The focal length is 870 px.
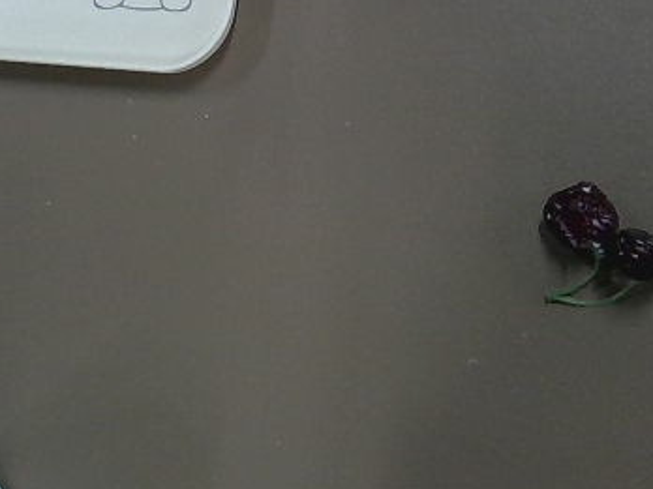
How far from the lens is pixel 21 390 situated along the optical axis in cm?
45.0

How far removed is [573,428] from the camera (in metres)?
0.372

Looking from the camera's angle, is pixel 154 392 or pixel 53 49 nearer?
pixel 154 392

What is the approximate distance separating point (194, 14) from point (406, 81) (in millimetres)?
119

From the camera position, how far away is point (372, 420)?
1.299 feet

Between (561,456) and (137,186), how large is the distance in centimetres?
23.6

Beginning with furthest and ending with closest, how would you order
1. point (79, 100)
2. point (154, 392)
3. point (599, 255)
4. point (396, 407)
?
point (79, 100) > point (154, 392) > point (396, 407) > point (599, 255)

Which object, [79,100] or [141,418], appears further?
[79,100]

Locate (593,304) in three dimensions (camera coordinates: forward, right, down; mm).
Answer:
(373, 111, 24)

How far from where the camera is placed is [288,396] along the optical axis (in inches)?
16.07

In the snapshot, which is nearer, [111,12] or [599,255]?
[599,255]

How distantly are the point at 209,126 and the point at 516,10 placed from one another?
15.9 centimetres

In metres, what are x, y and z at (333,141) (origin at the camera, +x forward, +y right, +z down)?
(0.413, 0.003, -0.049)

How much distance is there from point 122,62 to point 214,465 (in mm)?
207

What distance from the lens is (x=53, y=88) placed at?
46.3 centimetres

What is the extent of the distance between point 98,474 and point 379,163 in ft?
0.674

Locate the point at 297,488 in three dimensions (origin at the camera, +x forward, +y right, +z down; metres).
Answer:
(0.403, -0.014, 0.109)

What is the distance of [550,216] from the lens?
14.50 inches

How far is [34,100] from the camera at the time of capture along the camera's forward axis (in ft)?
1.530

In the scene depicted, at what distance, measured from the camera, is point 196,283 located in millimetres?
427

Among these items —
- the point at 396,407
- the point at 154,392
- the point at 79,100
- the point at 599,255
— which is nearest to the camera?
the point at 599,255

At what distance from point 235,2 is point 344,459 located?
0.226 metres

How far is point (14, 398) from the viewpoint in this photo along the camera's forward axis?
0.451 meters
